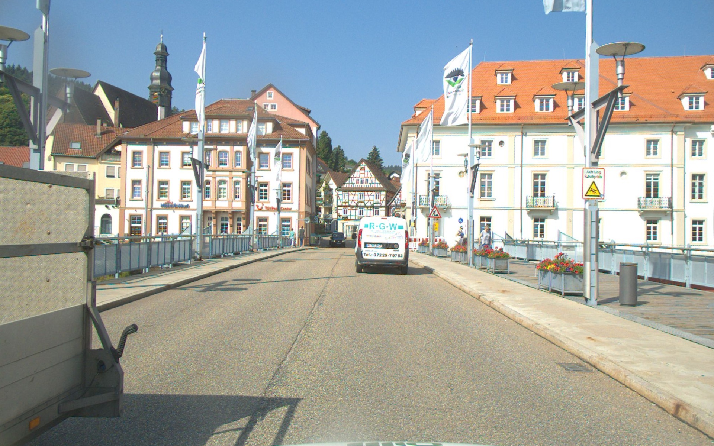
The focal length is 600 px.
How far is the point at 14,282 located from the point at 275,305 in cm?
698

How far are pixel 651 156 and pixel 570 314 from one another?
45.1 meters

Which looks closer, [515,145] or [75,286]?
[75,286]

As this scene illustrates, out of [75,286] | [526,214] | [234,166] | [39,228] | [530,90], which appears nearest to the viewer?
[39,228]

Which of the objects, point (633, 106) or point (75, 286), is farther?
point (633, 106)

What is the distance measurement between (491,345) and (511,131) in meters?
46.3

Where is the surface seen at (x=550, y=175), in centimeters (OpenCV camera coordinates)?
(1596, -354, 5102)

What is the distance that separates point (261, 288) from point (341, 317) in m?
4.51

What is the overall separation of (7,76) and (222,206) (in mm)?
52066

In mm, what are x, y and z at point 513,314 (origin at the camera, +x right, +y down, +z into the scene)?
(2624, 1574, 10431)

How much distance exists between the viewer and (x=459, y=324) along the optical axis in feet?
30.3

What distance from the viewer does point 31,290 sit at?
3.79 m

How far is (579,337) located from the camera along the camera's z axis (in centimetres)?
778

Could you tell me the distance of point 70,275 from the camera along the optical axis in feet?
12.4

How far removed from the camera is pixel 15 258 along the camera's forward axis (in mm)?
3572

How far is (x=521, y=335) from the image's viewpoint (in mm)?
8428

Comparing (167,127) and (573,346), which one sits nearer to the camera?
(573,346)

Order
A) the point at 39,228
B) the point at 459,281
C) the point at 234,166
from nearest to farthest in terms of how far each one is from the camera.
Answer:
the point at 39,228 → the point at 459,281 → the point at 234,166

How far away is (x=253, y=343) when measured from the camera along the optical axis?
731cm

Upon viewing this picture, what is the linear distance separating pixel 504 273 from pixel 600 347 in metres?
11.8

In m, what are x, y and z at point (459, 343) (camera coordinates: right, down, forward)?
(1.25, 1.52, 7.71)

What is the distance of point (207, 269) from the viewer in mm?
17748

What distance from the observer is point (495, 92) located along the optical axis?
55.5m
